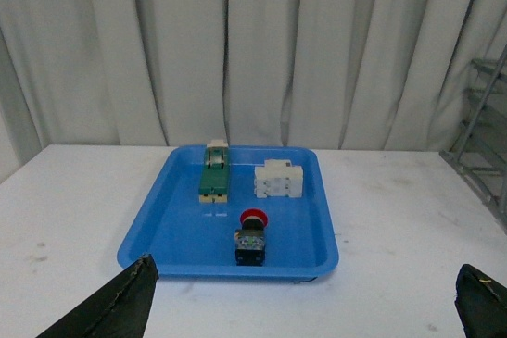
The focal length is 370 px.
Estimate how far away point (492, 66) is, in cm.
63.0
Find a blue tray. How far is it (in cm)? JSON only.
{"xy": [187, 233], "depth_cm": 51.6}
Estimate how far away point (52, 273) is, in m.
0.44
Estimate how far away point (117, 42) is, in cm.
61.6
